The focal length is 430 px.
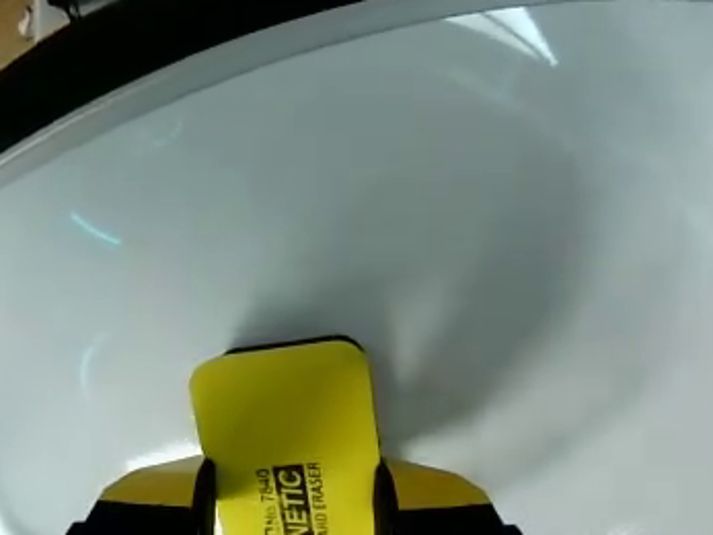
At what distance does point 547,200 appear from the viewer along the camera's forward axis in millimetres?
144

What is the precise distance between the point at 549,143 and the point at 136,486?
167 millimetres

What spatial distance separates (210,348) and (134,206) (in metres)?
0.057

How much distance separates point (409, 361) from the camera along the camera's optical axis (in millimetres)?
137

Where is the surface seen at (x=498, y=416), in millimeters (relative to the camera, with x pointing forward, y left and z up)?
(138, -50, -50)

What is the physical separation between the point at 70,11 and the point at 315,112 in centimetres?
80.1

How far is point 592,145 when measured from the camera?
147 millimetres

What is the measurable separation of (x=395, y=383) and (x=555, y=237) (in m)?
0.076

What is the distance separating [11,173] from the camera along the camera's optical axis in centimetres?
13.4

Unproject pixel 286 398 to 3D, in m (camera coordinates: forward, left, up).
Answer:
(0.102, 0.017, -0.032)

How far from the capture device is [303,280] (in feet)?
0.451

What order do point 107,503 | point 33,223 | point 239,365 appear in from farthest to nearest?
point 33,223 > point 239,365 > point 107,503

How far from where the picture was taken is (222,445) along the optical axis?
99 millimetres

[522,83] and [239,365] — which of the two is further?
[522,83]

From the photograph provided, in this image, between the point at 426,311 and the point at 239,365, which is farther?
the point at 426,311

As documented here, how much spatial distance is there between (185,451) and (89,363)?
47 millimetres

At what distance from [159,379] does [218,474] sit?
4.9 centimetres

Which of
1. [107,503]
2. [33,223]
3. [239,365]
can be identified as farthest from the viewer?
[33,223]

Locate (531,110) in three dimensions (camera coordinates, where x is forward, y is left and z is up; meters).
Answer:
(0.147, -0.067, 0.058)

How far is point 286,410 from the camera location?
0.102m

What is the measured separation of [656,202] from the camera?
0.148m

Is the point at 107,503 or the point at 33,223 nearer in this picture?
the point at 107,503

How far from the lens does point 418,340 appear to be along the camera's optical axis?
0.138m
